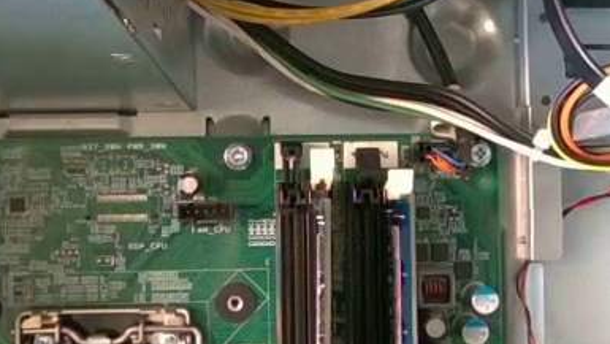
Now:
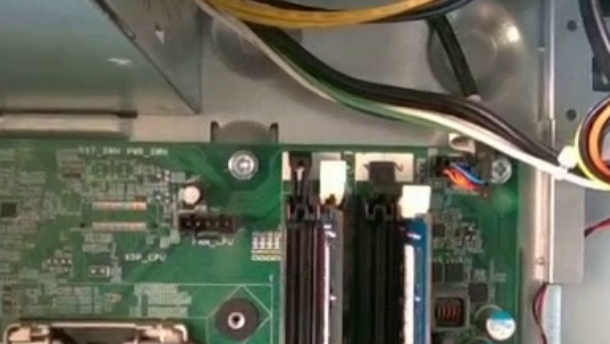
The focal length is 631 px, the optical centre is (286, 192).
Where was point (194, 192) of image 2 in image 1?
[192, 182]
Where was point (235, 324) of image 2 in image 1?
[234, 307]
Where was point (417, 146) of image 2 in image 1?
[401, 134]
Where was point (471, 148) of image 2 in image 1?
[452, 134]
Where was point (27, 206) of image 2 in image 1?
[35, 201]
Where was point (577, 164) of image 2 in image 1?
[550, 145]
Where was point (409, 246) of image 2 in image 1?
[395, 226]
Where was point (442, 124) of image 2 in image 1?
[424, 112]
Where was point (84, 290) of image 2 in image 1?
[91, 279]
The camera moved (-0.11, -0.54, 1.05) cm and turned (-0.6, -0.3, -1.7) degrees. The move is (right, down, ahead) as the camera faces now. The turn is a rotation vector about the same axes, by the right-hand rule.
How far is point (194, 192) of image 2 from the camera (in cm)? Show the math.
In image 1: (192, 182)
Lens distortion: small
With the camera's turn undone = (192, 182) rotated by (0.6, 0.3, 1.7) degrees = (196, 173)
Shift in y = 173 - 192 = -19 px
Pixels from centre = 173 - 192 = -19 px
Depth = (focal length * move down - pixels from centre * move ahead) / shift = (631 * (-0.54) - (-19) * 1.05) / (-19) = (-340.74 - (-19.95)) / (-19) = -320.79 / (-19) = 16.9 cm
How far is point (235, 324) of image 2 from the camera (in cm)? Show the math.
In image 1: (234, 307)
Lens distortion: small
With the camera's turn undone = (234, 307) rotated by (0.6, 0.3, 1.7) degrees = (234, 299)
Shift in y = 299 - 324 = -25 px
Pixels from centre = 299 - 192 = 107 px
Depth = (focal length * move down - pixels from centre * move ahead) / shift = (631 * (-0.54) - 107 * 1.05) / (-25) = (-340.74 - 112.35) / (-25) = -453.09 / (-25) = 18.1 cm
